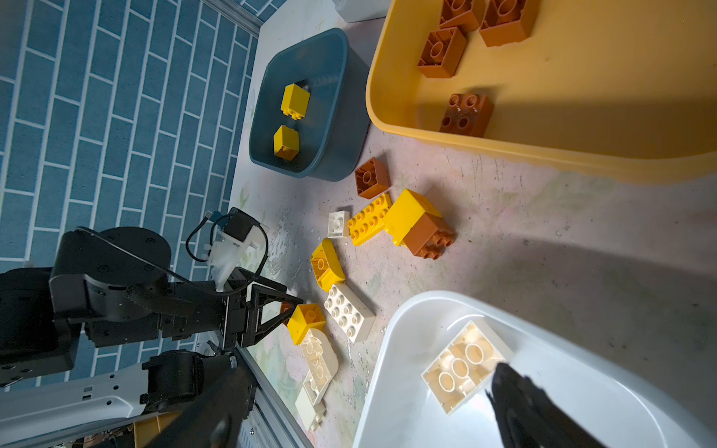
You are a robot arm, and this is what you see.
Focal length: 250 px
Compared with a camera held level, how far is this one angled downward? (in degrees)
43 deg

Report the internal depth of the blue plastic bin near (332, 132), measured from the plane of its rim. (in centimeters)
6 cm

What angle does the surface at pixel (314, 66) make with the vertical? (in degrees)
8 deg

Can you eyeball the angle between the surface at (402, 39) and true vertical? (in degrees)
8 deg

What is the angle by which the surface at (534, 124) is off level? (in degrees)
2 deg

